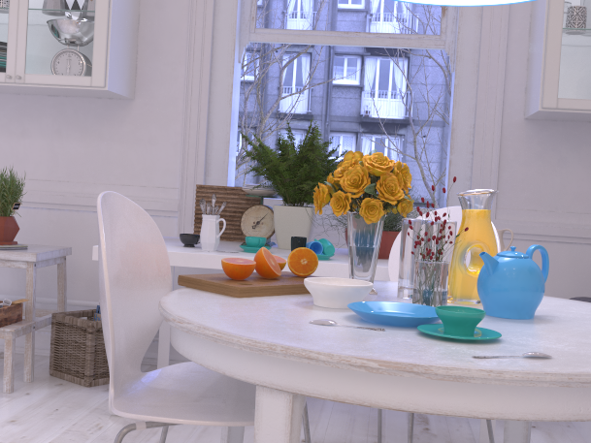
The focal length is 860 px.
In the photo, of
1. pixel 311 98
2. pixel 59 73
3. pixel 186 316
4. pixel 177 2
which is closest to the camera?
pixel 186 316

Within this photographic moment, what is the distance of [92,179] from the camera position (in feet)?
13.4

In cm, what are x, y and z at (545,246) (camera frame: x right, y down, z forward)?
(112, 11, 386)

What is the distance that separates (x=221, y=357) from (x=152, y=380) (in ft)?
1.58

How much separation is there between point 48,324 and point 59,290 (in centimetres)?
22

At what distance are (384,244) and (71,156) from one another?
170cm

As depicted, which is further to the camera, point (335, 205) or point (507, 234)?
point (507, 234)

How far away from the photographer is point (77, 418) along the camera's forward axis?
3074 millimetres

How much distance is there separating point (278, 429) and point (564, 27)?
2581 millimetres

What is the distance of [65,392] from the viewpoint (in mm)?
3426

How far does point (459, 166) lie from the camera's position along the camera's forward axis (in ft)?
12.9

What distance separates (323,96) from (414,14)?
3265 millimetres

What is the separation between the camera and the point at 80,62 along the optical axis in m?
3.66

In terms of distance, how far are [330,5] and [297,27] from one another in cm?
19

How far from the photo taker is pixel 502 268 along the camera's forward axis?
178 centimetres

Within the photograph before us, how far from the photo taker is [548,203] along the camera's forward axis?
3.85m

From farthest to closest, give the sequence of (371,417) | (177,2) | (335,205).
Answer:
1. (177,2)
2. (371,417)
3. (335,205)

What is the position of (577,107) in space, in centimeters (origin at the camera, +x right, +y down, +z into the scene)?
(113, -46, 344)

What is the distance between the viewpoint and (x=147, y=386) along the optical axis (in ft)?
6.05

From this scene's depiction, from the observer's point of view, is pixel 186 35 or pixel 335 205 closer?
pixel 335 205

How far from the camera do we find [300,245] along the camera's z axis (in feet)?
9.83

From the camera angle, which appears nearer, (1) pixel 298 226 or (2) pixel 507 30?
(1) pixel 298 226

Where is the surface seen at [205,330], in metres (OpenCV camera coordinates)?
(-0.15, 0.18, 1.46)
